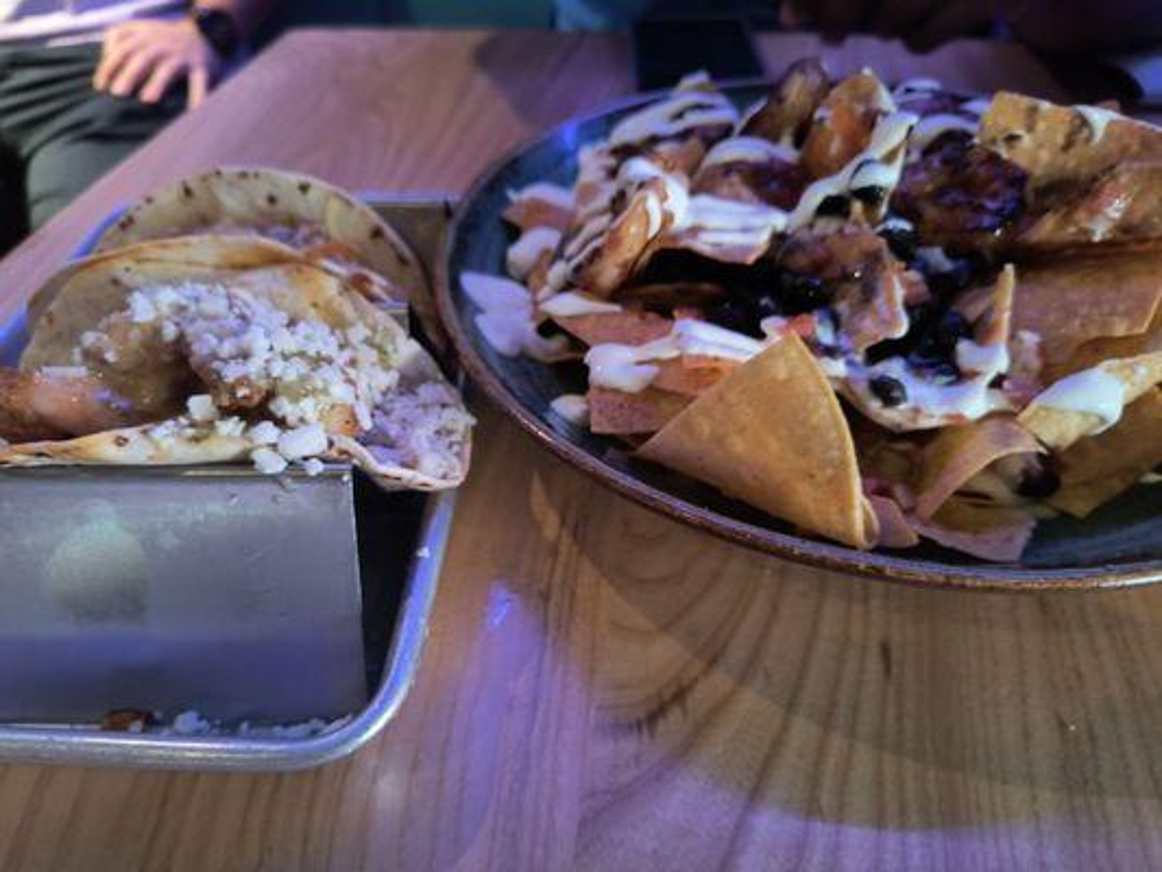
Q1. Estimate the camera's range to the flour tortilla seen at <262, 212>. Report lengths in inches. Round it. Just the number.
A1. 25

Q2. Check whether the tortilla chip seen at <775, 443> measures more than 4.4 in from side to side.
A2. No.

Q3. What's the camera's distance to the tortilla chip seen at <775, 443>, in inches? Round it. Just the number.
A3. 20

